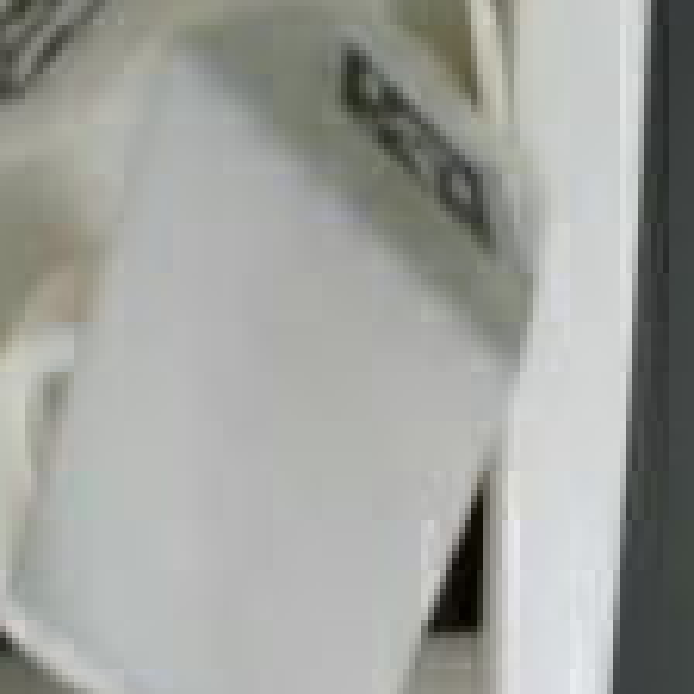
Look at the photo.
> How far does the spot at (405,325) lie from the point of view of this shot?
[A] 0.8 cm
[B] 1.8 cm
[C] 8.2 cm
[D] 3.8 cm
C
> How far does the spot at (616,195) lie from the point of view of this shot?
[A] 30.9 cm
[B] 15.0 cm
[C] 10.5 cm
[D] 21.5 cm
B
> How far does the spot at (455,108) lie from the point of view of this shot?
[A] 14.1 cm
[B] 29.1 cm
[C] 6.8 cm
A
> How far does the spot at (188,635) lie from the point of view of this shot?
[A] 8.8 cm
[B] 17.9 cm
A
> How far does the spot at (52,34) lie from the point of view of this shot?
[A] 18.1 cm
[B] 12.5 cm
B
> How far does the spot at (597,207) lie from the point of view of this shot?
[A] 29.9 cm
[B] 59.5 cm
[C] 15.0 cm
C
